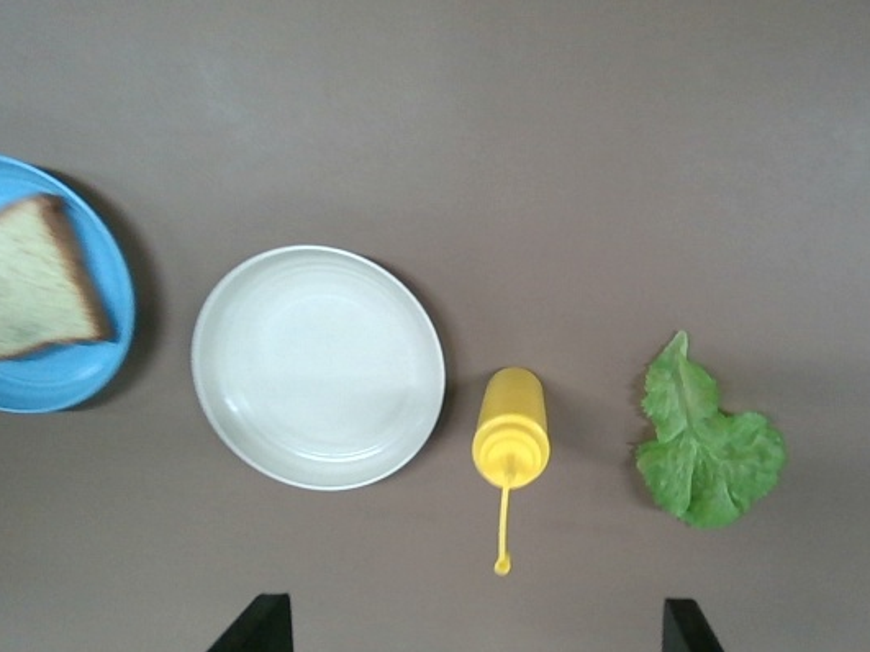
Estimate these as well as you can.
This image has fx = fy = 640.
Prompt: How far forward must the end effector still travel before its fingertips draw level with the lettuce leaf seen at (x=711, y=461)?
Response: The lettuce leaf seen at (x=711, y=461): 35.6cm.

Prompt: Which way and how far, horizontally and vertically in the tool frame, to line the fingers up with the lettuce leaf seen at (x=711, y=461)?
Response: It's 16.9cm to the right and 4.7cm down in the gripper's frame.

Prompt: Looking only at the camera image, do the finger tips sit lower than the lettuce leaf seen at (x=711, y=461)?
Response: Yes.

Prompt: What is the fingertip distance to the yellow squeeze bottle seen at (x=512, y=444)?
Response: Roughly 21.5cm.

